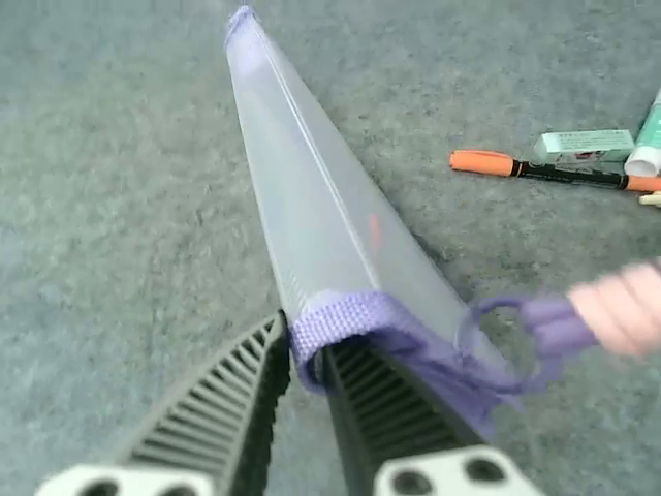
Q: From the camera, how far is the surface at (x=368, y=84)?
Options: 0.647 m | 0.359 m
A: 0.359 m
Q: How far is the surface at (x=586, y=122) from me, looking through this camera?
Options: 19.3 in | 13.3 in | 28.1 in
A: 13.3 in
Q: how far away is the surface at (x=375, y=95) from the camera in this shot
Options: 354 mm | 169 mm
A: 354 mm
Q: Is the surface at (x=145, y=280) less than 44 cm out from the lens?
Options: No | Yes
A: Yes
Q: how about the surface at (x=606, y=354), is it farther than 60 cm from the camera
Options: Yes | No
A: No
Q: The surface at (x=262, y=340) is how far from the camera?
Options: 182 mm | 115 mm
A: 115 mm
